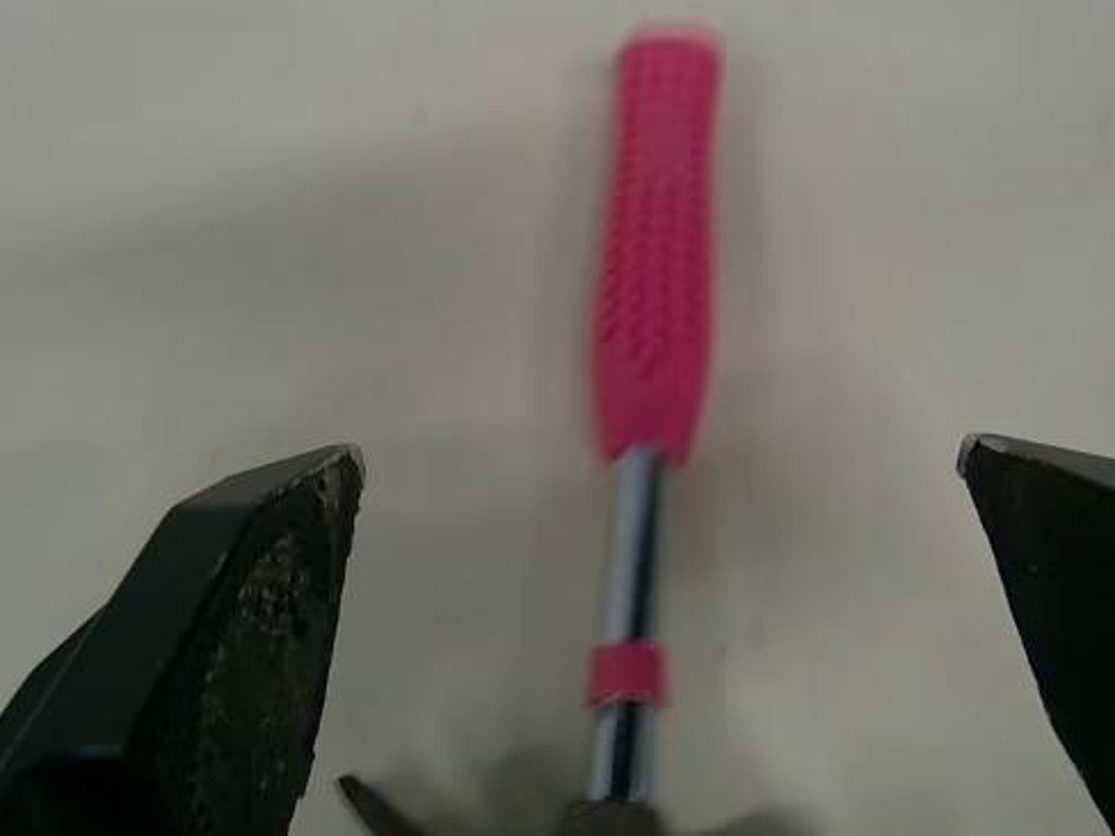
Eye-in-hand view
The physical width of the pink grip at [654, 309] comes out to 2 centimeters.
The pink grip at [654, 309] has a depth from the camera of 17 centimeters.
